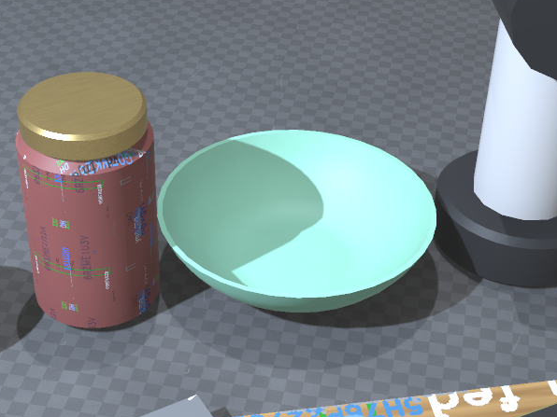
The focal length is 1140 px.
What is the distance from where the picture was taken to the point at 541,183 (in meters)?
0.628

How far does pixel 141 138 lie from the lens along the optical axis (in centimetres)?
56.4

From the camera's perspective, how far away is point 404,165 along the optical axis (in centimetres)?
67.2

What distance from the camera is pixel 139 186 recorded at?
567mm

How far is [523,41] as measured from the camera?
55.9 centimetres

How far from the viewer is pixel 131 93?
568 mm

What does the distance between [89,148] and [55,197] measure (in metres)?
0.033

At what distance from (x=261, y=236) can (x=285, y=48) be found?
0.774 feet

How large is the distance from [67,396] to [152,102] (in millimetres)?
282

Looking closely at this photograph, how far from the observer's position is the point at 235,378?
0.586 metres

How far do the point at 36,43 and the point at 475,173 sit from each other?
0.369 m

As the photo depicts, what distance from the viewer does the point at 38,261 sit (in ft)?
1.940

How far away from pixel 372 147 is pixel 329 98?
0.132m

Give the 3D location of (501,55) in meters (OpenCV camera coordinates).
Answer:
(0.118, -0.081, 0.605)

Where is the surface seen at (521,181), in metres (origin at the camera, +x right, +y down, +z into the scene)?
(0.135, -0.015, 0.630)

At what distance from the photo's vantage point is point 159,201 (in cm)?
63.6

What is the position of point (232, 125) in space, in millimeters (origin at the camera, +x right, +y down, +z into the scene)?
(-32, -57, 777)
